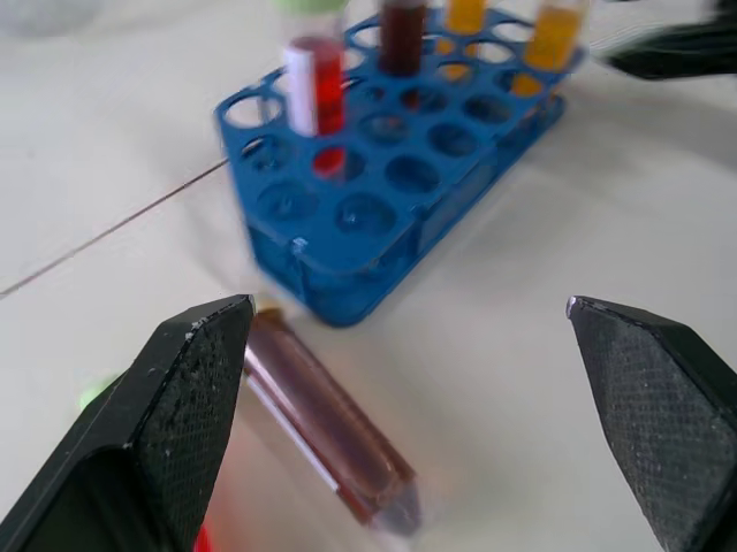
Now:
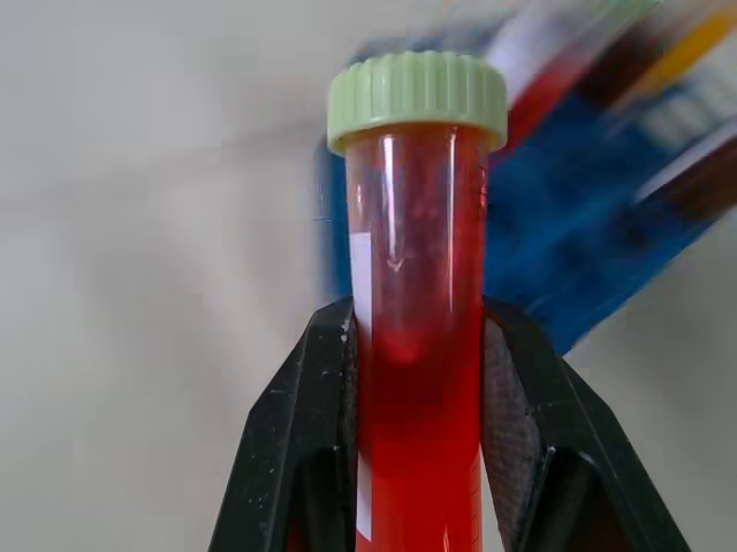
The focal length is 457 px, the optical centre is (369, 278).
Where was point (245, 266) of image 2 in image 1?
[204, 250]
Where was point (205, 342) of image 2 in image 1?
[185, 304]
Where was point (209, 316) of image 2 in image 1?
[185, 288]
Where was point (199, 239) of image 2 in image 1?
[169, 243]
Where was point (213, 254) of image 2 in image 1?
[181, 250]
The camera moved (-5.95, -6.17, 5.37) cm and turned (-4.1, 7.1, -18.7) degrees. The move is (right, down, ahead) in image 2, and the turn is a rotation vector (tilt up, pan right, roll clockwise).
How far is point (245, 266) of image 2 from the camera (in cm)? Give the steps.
In image 1: (204, 250)
Lens distortion: small
Without the rotation = (204, 250) rotated by (4.1, -7.1, 18.7) degrees = (160, 151)
Parallax in y = 151 - 266 = -115 px
Pixels from centre = 151 - 278 = -127 px
Depth = (focal length · move down - pixels from centre · move ahead) / parallax = (457 · (-6.17) - (-127) · 5.37) / (-115) = (-2819.69 - (-681.99)) / (-115) = -2137.7 / (-115) = 18.6 cm
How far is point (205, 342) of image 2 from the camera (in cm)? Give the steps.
In image 1: (185, 304)
Lens distortion: small
Without the rotation = (185, 304) rotated by (4.1, -7.1, 18.7) degrees = (123, 199)
Parallax in y = 199 - 342 = -143 px
Pixels from centre = 199 - 278 = -79 px
Depth = (focal length · move down - pixels from centre · move ahead) / parallax = (457 · (-6.17) - (-79) · 5.37) / (-143) = (-2819.69 - (-424.23)) / (-143) = -2395.46 / (-143) = 16.8 cm
